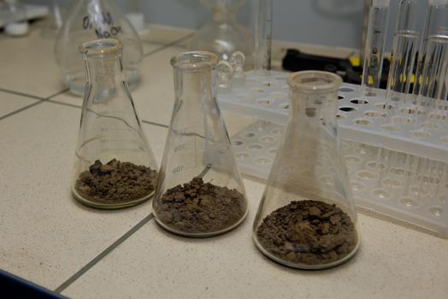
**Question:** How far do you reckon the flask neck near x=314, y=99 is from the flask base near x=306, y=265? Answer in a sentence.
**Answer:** The distance from the flask neck near x=314, y=99 to the flask base near x=306, y=265 is 5.0 in.

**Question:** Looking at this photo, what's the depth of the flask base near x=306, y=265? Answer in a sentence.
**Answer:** The z-distance from the camera to the flask base near x=306, y=265 is 23.0 in.

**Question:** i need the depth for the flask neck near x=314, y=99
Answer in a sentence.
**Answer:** The flask neck near x=314, y=99 sits 22.7 in from the camera.

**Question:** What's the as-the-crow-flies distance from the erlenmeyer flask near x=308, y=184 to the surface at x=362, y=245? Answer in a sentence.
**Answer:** The straight-line distance between the erlenmeyer flask near x=308, y=184 and the surface at x=362, y=245 is 2.6 in.

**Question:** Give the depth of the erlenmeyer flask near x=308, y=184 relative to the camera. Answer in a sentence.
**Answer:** The erlenmeyer flask near x=308, y=184 has a depth from the camera of 24.9 in.

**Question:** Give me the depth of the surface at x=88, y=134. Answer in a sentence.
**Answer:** The picture puts the surface at x=88, y=134 at a depth of 27.2 in.

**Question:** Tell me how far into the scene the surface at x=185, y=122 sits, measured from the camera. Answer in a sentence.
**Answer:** The surface at x=185, y=122 sits 25.2 in from the camera.

